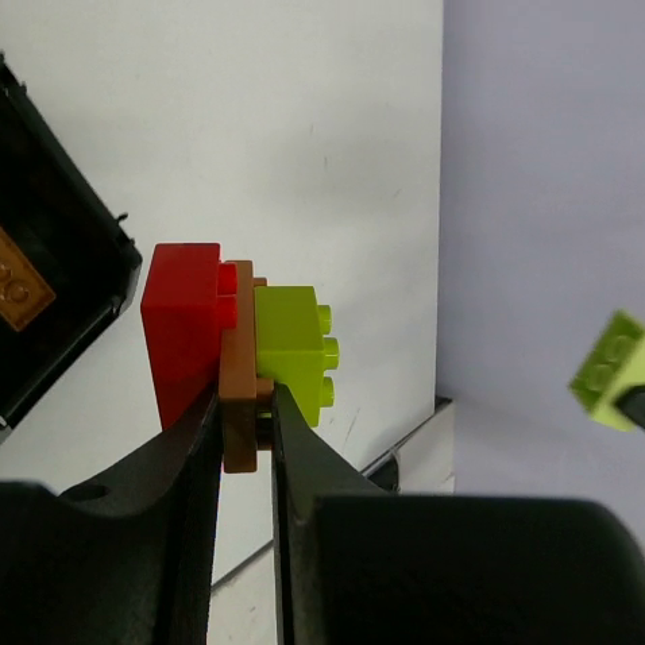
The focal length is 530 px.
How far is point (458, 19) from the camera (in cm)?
68.7
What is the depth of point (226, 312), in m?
0.135
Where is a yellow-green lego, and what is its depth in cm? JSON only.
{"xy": [294, 354], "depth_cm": 13.5}
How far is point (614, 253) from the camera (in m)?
0.643
